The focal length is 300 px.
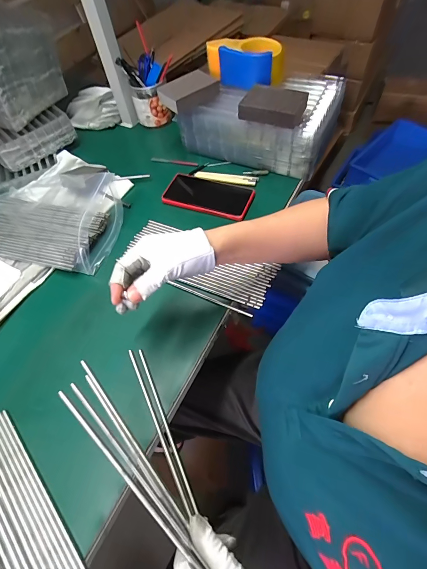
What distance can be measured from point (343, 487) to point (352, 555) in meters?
0.040

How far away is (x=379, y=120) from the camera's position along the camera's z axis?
1612 mm

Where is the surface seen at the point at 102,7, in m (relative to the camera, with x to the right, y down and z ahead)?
(-0.195, -0.485, 0.554)

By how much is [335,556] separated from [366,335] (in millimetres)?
157

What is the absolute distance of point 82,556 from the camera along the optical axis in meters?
0.309

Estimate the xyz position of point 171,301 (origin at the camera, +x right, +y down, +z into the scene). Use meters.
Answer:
(-0.065, 0.028, 0.468)

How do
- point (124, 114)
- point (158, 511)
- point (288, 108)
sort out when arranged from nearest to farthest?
point (158, 511)
point (288, 108)
point (124, 114)

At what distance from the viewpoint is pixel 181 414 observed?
513 millimetres

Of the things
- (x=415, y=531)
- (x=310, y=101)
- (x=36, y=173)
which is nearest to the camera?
(x=415, y=531)

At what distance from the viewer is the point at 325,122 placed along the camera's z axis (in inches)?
21.07

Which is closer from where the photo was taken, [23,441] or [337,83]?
[23,441]

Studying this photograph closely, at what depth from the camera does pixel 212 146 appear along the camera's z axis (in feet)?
2.040

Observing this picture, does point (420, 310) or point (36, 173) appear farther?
point (36, 173)

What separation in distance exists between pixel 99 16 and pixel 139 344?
58.3 cm

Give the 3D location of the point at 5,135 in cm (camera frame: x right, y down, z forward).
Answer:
(-42.3, -30.0, 62.7)

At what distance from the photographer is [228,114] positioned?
56.6 centimetres

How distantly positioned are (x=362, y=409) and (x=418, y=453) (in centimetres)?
4.1

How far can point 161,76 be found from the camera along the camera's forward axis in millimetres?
659

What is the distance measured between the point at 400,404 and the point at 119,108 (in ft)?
2.561

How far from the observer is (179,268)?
33.1 cm

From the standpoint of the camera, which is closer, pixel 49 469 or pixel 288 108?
pixel 49 469

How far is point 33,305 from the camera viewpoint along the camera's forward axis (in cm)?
49.6

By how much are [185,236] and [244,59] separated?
1.345 feet
